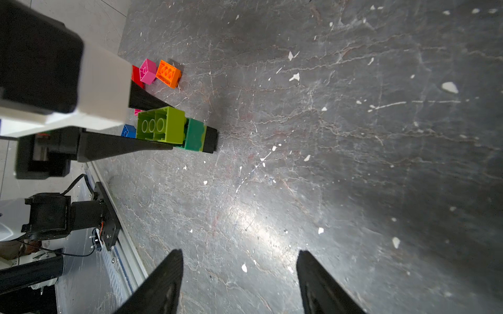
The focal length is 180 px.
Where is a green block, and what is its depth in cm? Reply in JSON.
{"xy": [187, 132], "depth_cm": 19.7}
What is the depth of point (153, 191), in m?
0.332
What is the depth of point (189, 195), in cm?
27.0
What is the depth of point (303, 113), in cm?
17.7
